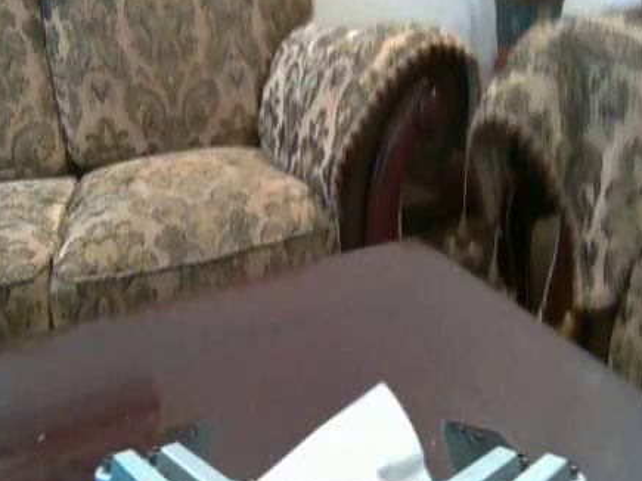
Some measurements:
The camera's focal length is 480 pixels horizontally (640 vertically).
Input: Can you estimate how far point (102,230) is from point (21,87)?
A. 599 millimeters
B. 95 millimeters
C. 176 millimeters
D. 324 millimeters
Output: A. 599 millimeters
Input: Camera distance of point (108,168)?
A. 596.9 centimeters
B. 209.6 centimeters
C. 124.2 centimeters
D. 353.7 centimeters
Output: C. 124.2 centimeters
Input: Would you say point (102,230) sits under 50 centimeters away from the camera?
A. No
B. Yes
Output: A. No
